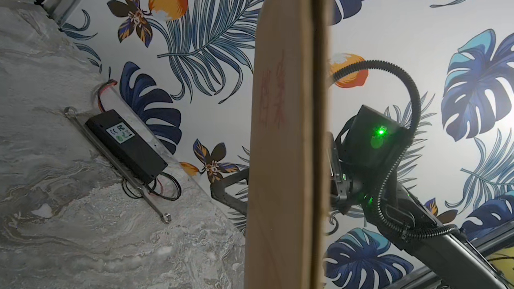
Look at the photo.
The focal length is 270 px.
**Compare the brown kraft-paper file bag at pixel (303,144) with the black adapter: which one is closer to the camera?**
the brown kraft-paper file bag

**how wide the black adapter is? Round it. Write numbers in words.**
six centimetres

